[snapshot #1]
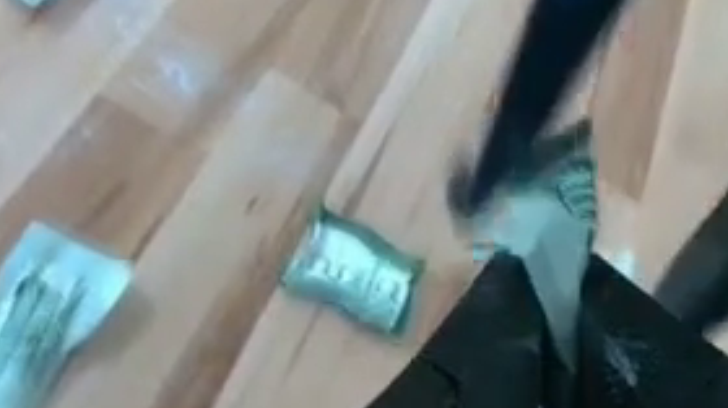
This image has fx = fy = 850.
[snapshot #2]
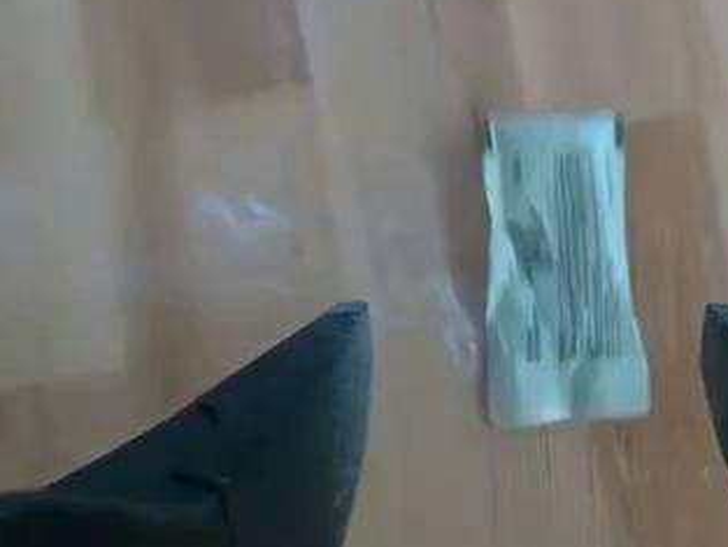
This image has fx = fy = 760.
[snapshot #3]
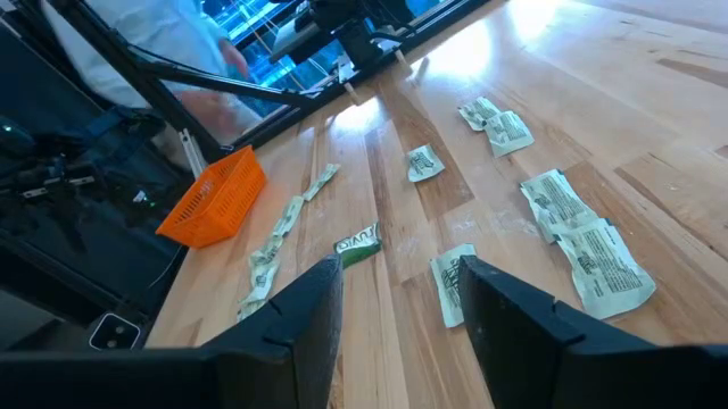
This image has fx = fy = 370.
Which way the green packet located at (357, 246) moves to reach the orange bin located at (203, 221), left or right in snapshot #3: left.
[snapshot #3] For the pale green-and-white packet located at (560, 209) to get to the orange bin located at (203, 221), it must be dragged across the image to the left.
